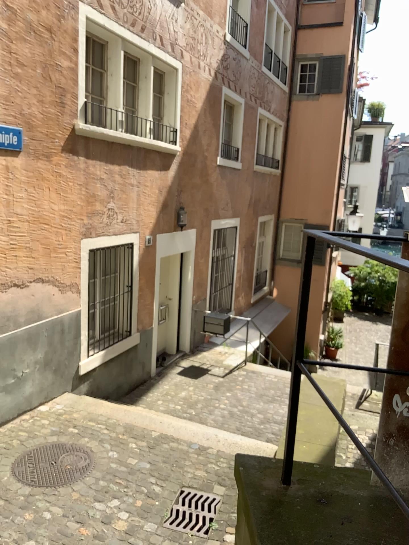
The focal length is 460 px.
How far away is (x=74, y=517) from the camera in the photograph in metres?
3.43

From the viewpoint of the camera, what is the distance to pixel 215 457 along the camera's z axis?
14.4 feet

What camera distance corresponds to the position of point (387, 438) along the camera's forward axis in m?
1.62

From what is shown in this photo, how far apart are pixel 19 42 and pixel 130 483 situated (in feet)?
13.5

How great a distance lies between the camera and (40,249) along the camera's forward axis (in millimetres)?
4898

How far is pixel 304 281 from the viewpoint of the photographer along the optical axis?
1.52 m

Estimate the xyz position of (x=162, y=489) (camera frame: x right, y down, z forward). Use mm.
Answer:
(-370, 1861, 3871)

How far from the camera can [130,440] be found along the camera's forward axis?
4637 millimetres

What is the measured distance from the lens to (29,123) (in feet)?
14.9

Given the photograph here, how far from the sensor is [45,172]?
482 cm

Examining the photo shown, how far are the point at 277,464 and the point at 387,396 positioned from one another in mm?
483

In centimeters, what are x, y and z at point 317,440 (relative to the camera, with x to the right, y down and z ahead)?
(100, 151, 405)

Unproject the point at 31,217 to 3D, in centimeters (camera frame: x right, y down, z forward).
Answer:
(-180, -56, 474)

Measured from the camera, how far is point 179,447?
14.9 ft

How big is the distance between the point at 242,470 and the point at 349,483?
15.2 inches
